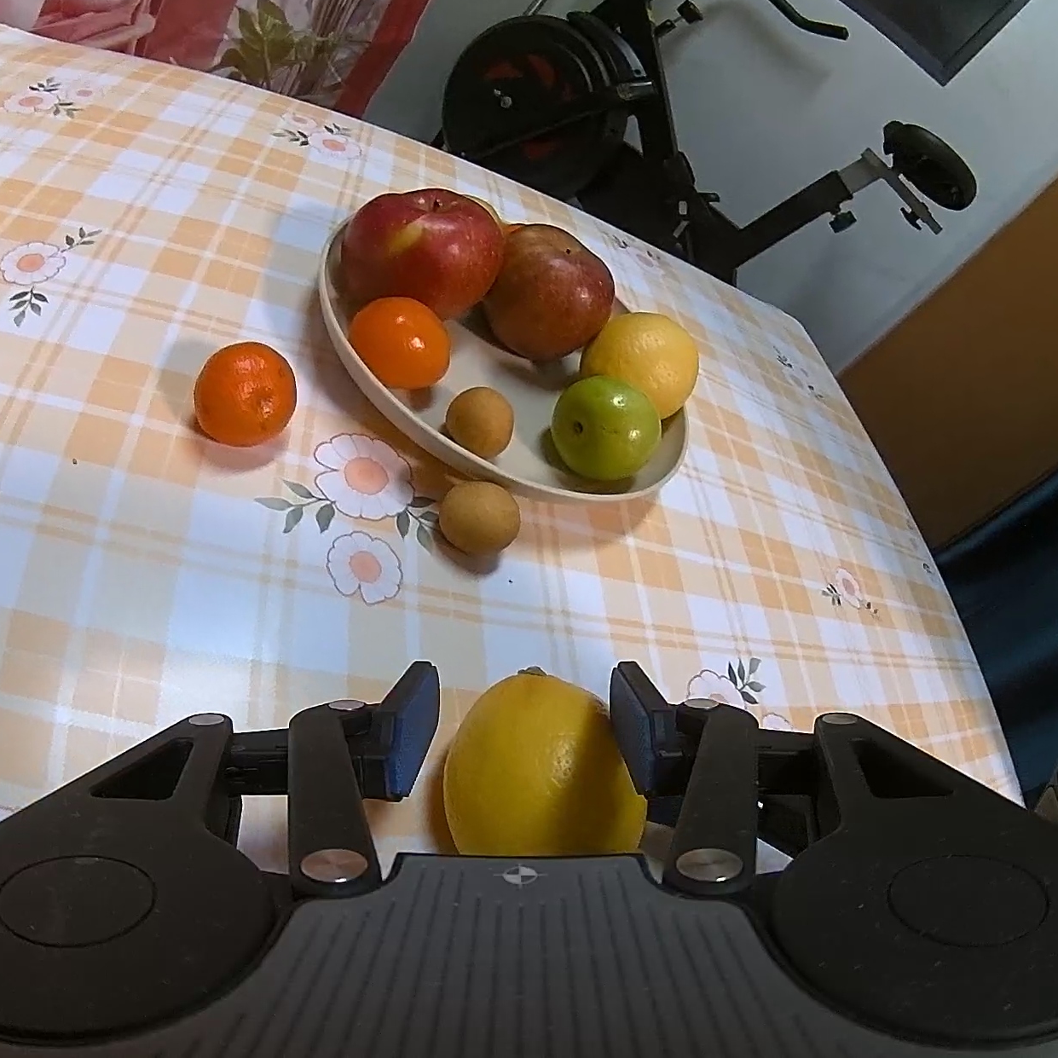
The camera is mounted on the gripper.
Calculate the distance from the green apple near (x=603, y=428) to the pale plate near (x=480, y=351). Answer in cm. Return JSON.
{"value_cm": 7.9}
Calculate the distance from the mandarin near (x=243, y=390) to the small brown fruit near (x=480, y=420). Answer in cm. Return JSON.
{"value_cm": 9.2}
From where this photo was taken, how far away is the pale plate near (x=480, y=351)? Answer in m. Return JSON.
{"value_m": 0.299}
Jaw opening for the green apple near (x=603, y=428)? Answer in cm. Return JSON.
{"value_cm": 4.5}
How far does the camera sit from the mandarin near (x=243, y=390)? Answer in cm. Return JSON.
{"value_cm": 18.8}
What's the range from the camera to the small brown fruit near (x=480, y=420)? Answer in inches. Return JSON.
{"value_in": 9.6}
